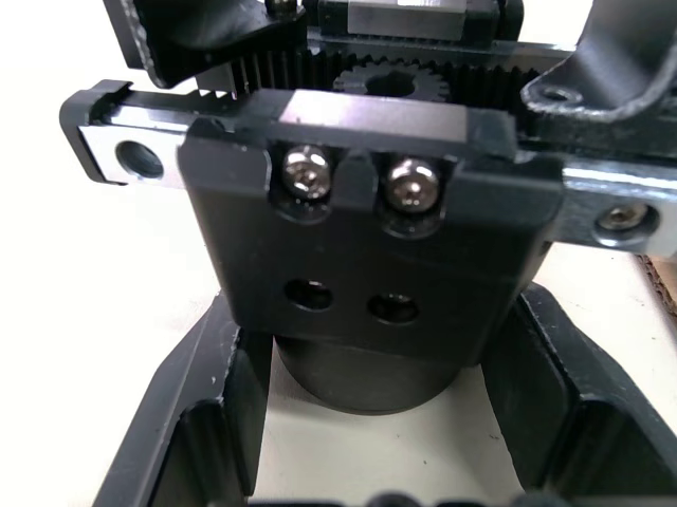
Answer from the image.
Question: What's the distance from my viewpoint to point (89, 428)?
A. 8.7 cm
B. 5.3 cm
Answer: A

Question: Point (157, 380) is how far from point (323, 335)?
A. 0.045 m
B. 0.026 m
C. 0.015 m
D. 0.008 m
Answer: B

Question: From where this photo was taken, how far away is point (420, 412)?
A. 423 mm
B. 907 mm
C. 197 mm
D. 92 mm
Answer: D

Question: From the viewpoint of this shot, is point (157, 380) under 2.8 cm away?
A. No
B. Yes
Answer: A

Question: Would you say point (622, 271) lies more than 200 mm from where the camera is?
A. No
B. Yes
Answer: A

